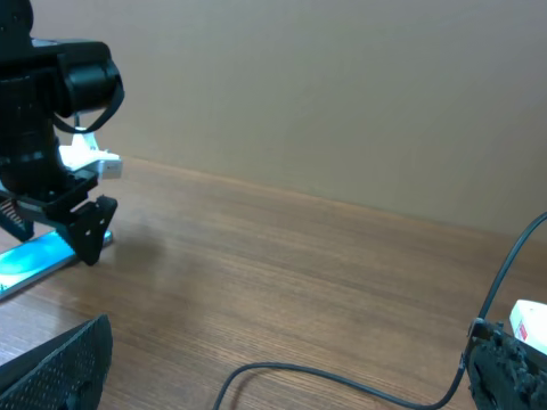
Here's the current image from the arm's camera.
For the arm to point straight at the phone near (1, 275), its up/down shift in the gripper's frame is 0.15 m down.
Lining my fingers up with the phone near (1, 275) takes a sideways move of 0.30 m left.
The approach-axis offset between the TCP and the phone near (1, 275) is 0.23 m.
